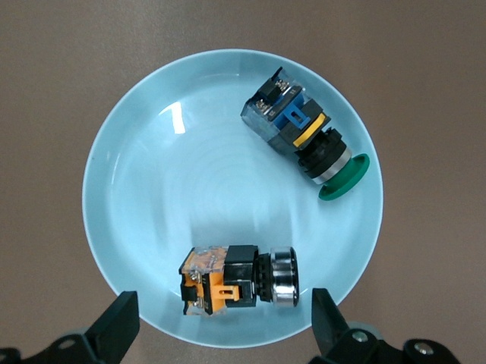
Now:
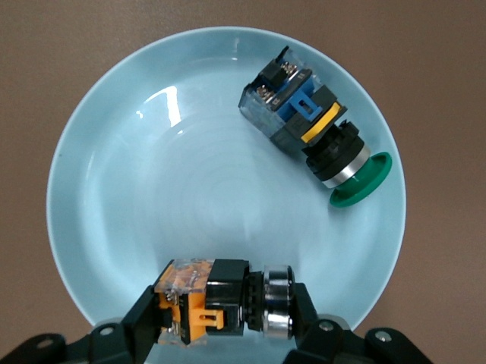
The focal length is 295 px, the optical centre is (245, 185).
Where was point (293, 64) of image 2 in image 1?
[286, 81]
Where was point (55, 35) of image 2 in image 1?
[84, 55]
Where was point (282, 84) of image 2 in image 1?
[277, 98]
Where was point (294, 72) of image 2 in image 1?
[287, 88]
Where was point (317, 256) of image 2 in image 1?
[309, 242]
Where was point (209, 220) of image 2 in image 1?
[217, 212]
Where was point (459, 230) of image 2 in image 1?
[431, 218]
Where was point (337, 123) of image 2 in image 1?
[324, 130]
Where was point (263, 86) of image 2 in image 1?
[262, 100]
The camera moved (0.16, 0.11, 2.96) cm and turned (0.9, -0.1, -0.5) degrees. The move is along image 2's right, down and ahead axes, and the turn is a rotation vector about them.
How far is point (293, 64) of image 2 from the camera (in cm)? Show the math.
Same point in image 1: (286, 81)
Lens distortion: small
Without the rotation = (286, 81) rotated by (-0.9, 0.1, 0.5) degrees = (287, 87)
Shift in y = 87 - 64 = 23 px
Pixels from centre = 87 - 185 = -98 px
Depth = (focal length * move down - pixels from centre * move ahead) / shift = (295 * 0.11 - (-98) * 2.96) / 23 = (32.45 - (-290.08)) / 23 = 322.53 / 23 = 14.0 cm
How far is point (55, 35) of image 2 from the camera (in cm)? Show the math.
Same point in image 1: (84, 55)
Lens distortion: small
Without the rotation = (84, 55) rotated by (-0.9, 0.1, 0.5) degrees = (87, 59)
Shift in x = 87 - 55 = 32 px
Pixels from centre = 87 - 245 = -158 px
Depth = (focal length * move right - pixels from centre * move ahead) / shift = (295 * 0.16 - (-158) * 2.96) / 32 = (47.2 - (-467.68)) / 32 = 514.88 / 32 = 16.1 cm
